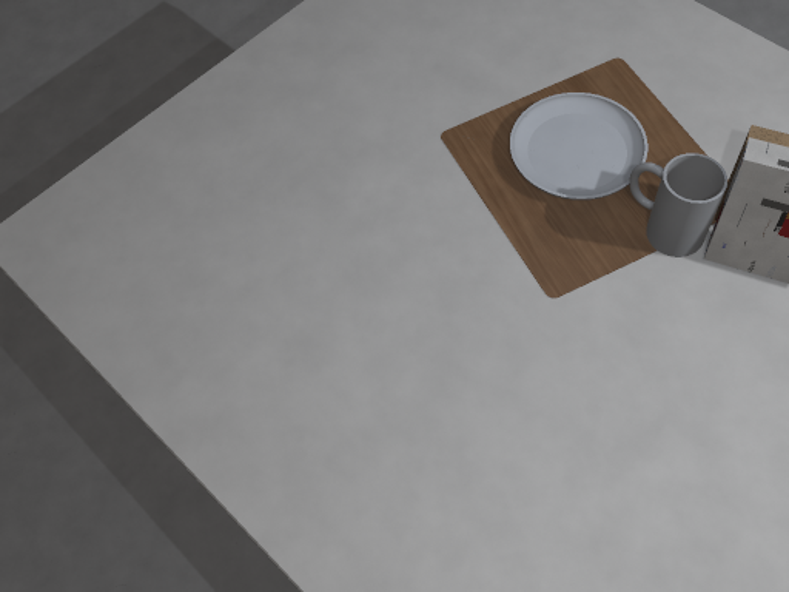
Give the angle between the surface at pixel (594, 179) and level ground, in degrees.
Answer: 1°.
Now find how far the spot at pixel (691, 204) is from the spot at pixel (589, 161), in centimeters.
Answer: 19 centimeters.
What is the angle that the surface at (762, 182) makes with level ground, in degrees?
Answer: 79°.
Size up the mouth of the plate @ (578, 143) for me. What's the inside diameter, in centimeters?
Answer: 16 centimeters.
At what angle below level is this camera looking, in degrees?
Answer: 60°.
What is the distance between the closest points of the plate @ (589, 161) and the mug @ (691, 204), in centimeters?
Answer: 2 centimeters.
